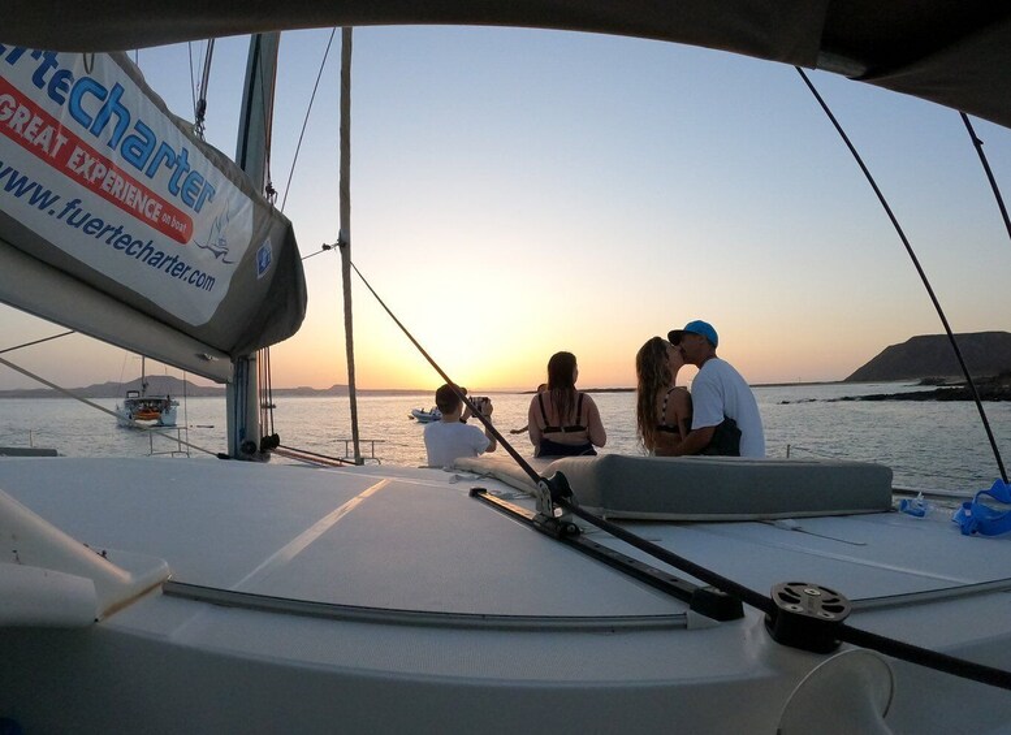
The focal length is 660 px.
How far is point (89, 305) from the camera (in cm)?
284.6
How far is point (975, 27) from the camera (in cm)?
144.8
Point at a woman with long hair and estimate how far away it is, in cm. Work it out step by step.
Location: (660, 397)
Endpoints: (656, 337), (664, 454)
Size in pixels = √((664 − 656)² + (454 − 337)²) = 117 px
True size ≈ 78.4 cm
Distance from the camera = focal length × true size ÷ size in pixels = 660 × 78.4 ÷ 117 = 442.3 cm
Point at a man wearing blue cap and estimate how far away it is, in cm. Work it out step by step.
Location: (717, 398)
Endpoints: (690, 321), (741, 455)
Size in pixels = √((741 − 690)² + (455 − 321)²) = 143 px
True size ≈ 81.1 cm
Distance from the camera = focal length × true size ÷ size in pixels = 660 × 81.1 ÷ 143 = 374.3 cm
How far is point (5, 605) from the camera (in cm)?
140.4
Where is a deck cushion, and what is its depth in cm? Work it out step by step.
Location: (708, 485)
Endpoints: (458, 466), (888, 493)
Size in pixels = √((888 − 458)² + (493 − 466)²) = 431 px
True size ≈ 159.6 cm
Distance from the camera = focal length × true size ÷ size in pixels = 660 × 159.6 ÷ 431 = 244.4 cm
